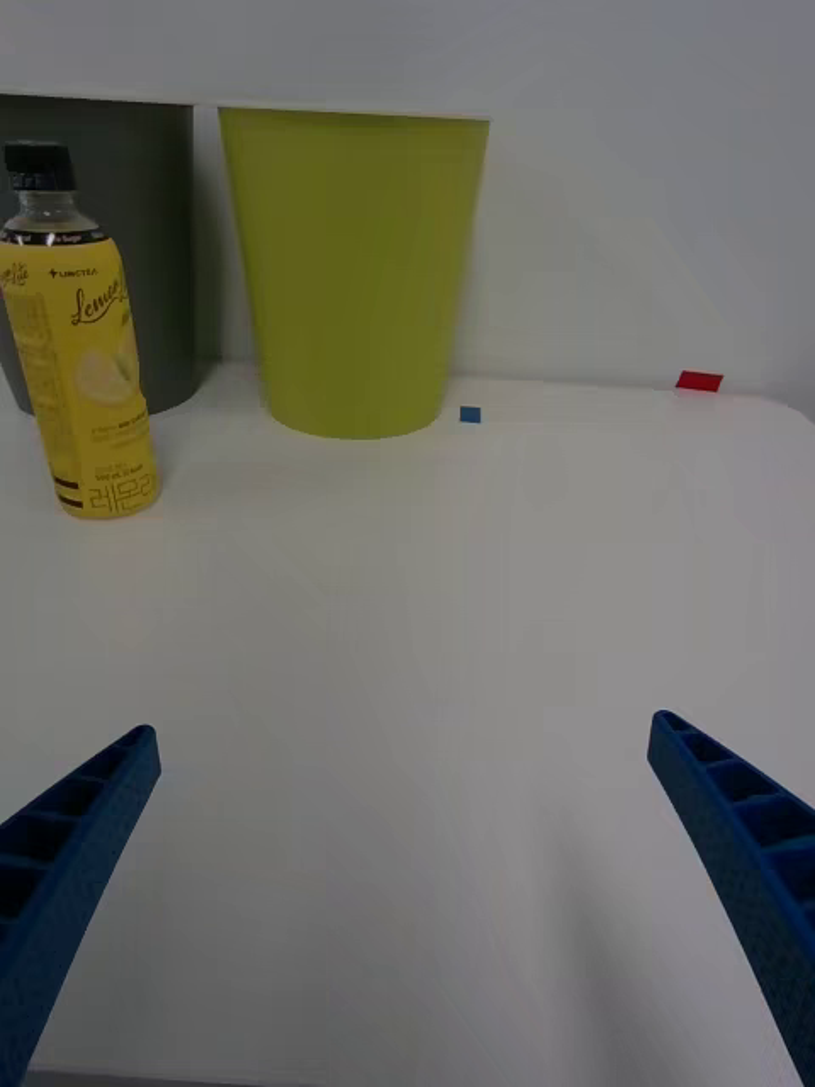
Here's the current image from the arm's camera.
Hit the yellow bottle at 67,296 from its left side, as seen in the image: would it move toward the picture's middle?
Answer:
yes
Which half of the photo could you skip when looking for the part of the gray bin at 136,175, right or left?
Answer:
right
